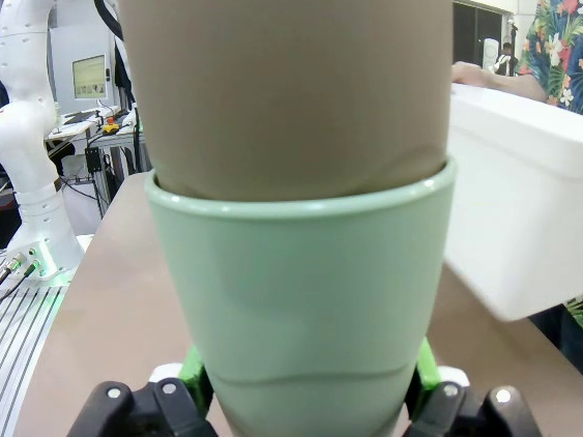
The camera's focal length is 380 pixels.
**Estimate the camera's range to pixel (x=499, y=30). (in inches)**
roughly 217.7 in

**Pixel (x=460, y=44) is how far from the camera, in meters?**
roughly 5.589 m

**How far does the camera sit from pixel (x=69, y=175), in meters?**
roughly 2.375 m

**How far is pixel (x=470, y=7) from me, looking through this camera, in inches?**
roughly 209.7 in

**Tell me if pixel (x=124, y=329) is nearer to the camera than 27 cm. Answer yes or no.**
no

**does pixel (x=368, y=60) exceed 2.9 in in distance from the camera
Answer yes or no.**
no

